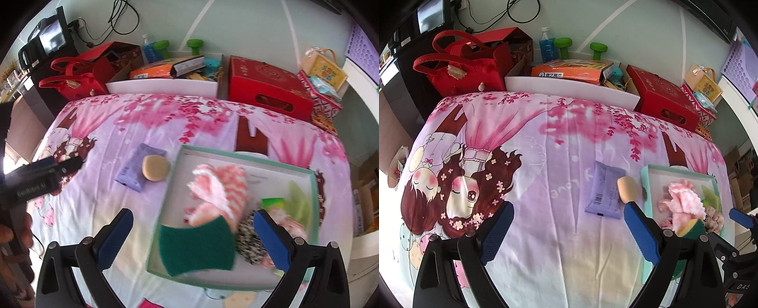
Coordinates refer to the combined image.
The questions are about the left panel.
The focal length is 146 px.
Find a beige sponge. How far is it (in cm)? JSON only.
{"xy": [156, 168], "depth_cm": 25.7}
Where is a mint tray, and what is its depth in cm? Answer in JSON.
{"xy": [249, 158], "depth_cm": 25.8}
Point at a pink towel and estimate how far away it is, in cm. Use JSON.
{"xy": [222, 189], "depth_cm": 17.7}
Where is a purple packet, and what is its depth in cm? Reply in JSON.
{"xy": [136, 169], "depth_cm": 25.4}
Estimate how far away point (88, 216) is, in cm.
23.0
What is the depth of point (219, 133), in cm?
32.0
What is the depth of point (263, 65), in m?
0.450
